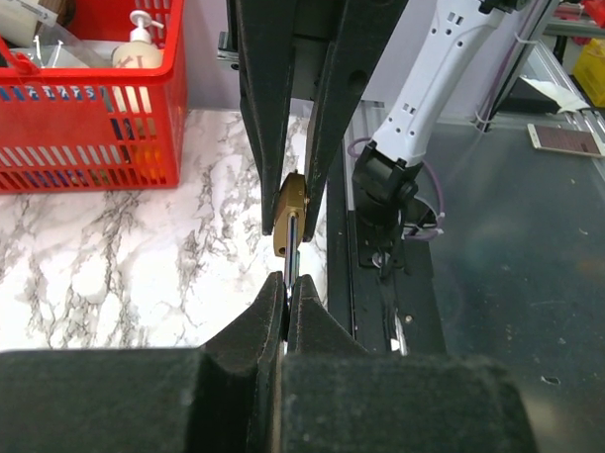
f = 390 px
Quick one: depth of point (0, 108), in metres?
Answer:
0.471m.
Can you tell me which is farther away, point (444, 56) or point (481, 133)?
Answer:
Point (481, 133).
More than 0.25m between the camera and point (566, 273)? Reply YES or NO.
Answer:
YES.
If you measured from the camera, would point (429, 309) or point (546, 234) be closer?
Answer:
Point (429, 309).
Point (191, 177) and point (546, 234): distance, in metres?
Answer:
0.612m.
Point (191, 177) — depth, in metres?
Answer:
0.668m.
